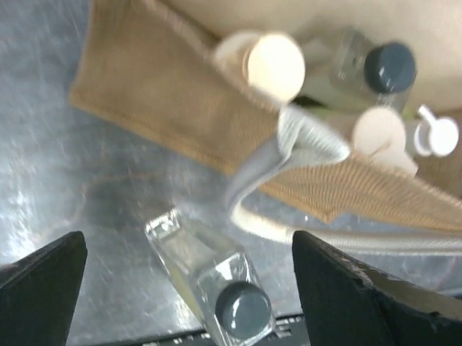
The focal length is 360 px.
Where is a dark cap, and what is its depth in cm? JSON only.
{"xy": [391, 65], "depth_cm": 24.2}
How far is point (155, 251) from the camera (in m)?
0.388
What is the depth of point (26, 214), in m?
0.344
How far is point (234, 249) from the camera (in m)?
0.243
